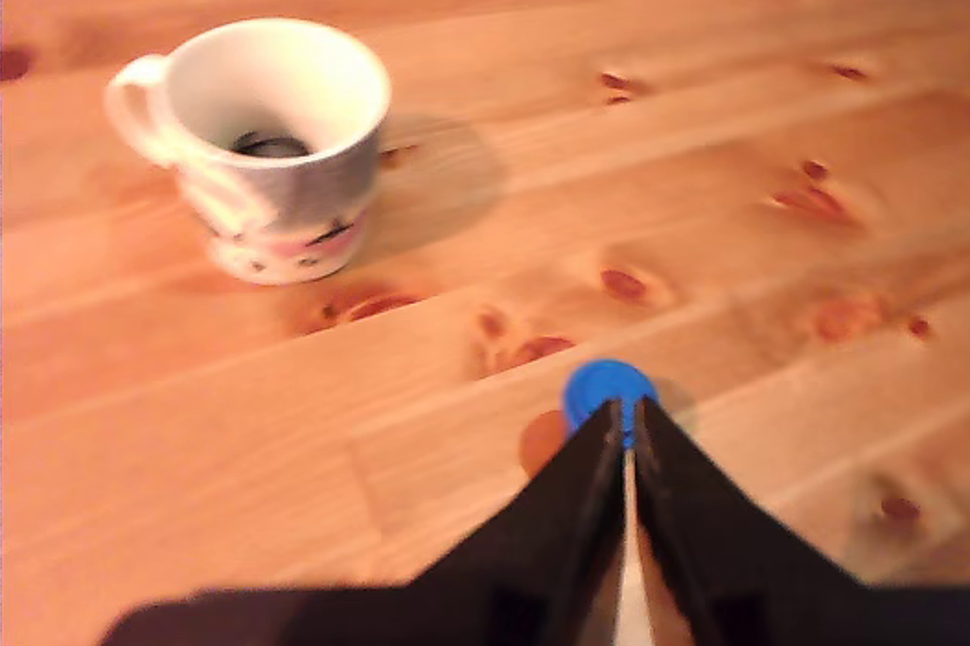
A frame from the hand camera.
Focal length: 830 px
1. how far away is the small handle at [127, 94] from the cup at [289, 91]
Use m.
0.061
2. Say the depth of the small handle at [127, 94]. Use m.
0.333
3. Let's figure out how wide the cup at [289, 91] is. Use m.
0.092
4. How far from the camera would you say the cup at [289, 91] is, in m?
0.362
